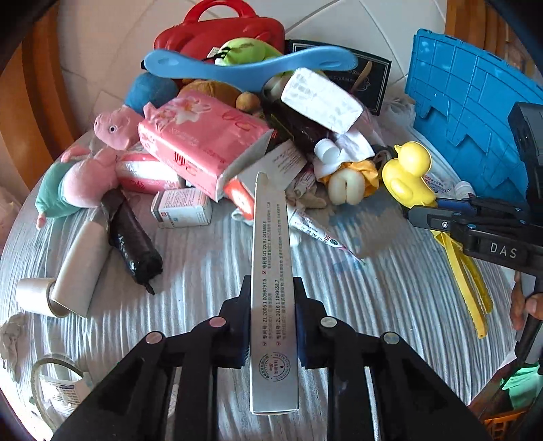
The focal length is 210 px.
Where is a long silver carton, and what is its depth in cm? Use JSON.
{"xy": [274, 271], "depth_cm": 9.9}
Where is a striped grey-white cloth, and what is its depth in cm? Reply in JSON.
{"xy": [211, 271], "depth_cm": 18.4}
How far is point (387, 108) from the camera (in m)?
0.483
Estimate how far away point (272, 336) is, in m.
0.078
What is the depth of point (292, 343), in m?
0.076
